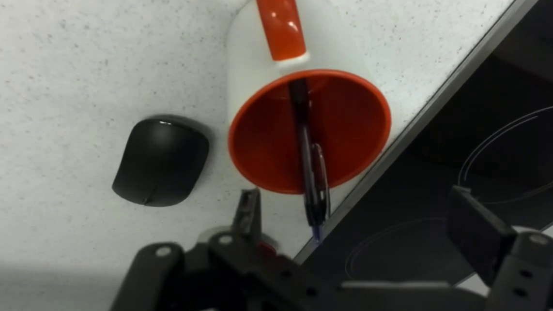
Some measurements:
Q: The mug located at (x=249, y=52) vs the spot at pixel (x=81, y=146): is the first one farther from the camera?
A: No
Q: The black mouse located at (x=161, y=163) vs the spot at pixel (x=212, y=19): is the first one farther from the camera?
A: Yes
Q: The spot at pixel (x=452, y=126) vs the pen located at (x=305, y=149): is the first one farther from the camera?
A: Yes
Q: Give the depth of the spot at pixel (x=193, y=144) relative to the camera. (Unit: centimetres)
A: 28.1 centimetres
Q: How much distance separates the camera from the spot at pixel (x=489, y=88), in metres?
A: 0.287 metres
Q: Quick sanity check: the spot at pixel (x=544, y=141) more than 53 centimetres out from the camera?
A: No
